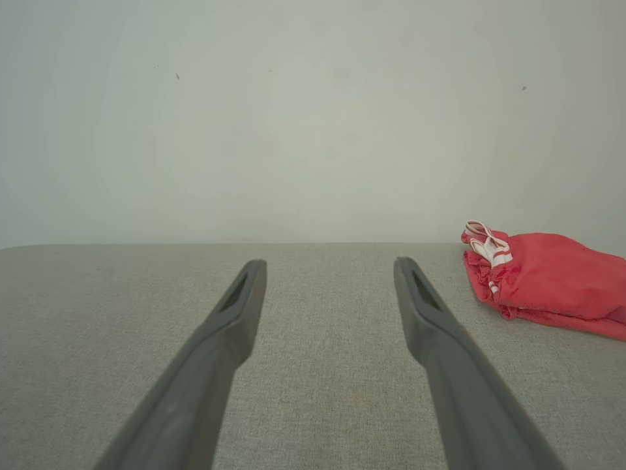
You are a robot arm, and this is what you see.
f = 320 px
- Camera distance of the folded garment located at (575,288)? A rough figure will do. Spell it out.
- Eleven inches
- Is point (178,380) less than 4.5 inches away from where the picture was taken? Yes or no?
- Yes
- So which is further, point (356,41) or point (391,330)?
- Point (356,41)
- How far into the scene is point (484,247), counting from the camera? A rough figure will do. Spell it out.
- Fourteen inches
